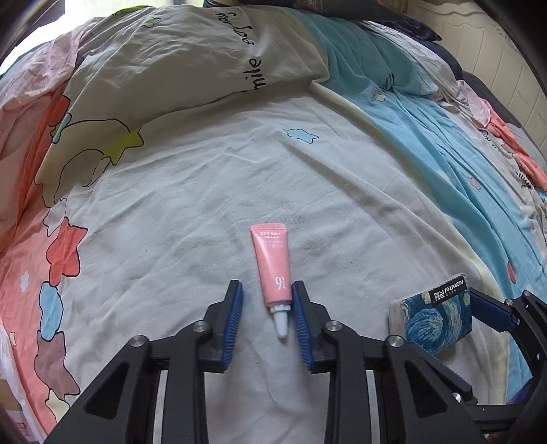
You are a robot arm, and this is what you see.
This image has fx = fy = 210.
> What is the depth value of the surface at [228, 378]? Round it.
Roughly 10cm.
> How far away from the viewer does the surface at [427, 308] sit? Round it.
Close to 9cm.
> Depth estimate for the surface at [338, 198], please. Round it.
About 15cm from the camera.
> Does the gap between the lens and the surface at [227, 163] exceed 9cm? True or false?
True
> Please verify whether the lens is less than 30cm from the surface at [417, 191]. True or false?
True
